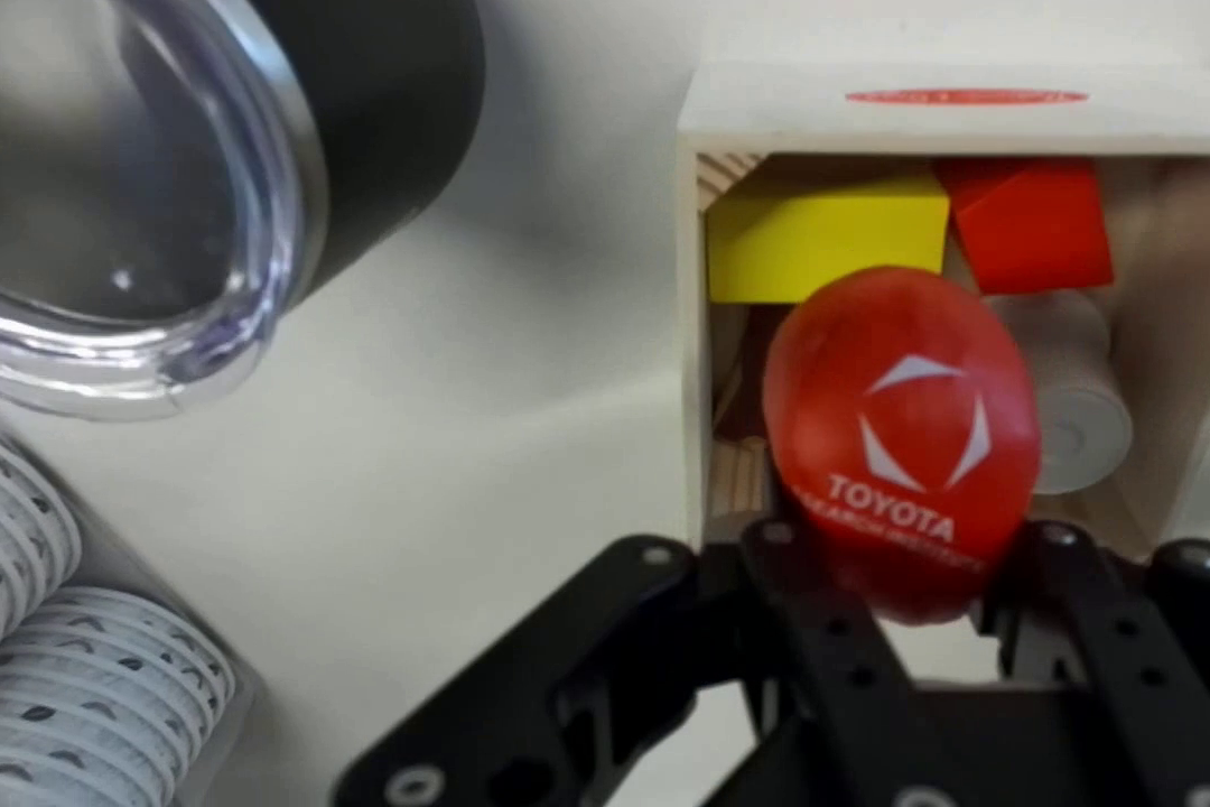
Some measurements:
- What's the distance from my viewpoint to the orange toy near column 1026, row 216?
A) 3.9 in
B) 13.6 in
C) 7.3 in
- C
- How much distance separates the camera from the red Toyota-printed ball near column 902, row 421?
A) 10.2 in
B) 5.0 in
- B
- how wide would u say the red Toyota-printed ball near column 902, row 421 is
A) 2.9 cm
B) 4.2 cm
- B
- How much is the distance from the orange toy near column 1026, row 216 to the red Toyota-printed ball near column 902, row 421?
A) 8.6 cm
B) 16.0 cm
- A
